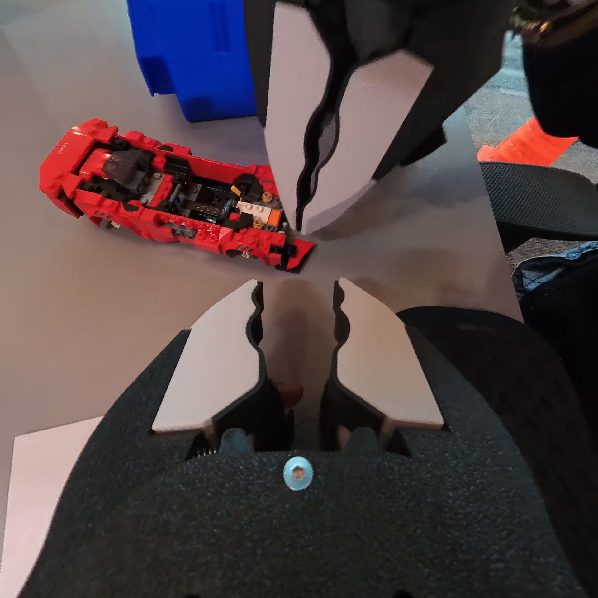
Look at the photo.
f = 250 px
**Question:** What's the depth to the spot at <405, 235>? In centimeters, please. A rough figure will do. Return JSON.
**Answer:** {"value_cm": 20}

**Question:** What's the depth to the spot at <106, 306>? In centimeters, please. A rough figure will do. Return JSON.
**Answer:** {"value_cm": 16}

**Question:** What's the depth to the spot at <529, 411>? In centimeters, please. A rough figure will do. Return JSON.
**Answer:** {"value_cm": 14}

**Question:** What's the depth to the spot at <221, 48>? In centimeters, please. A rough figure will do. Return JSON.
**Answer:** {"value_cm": 18}

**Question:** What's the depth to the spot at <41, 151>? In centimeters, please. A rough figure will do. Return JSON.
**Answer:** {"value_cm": 19}

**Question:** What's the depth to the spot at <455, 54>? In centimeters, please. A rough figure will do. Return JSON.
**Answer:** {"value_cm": 8}

